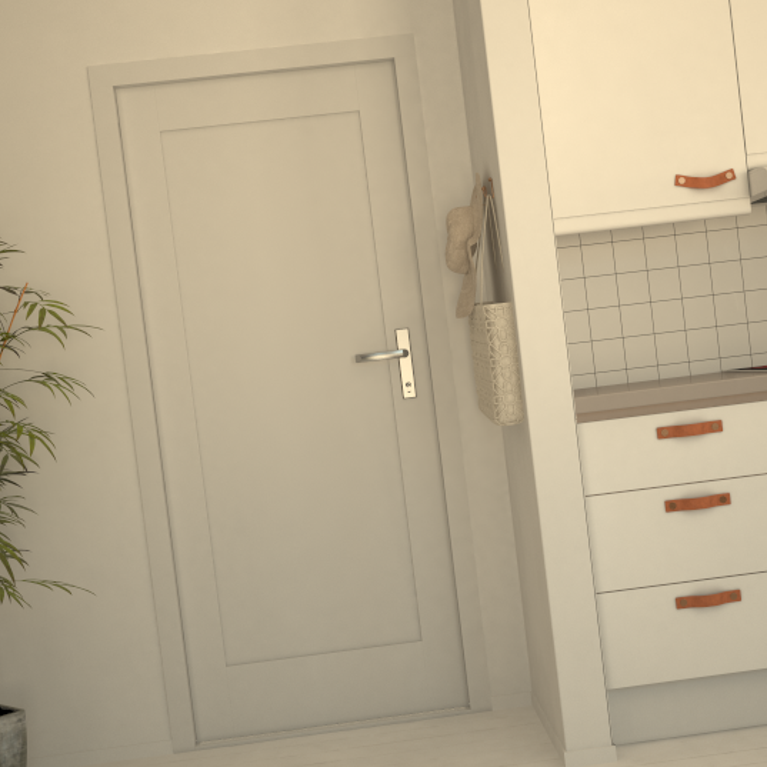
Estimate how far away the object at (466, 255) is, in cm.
347.3
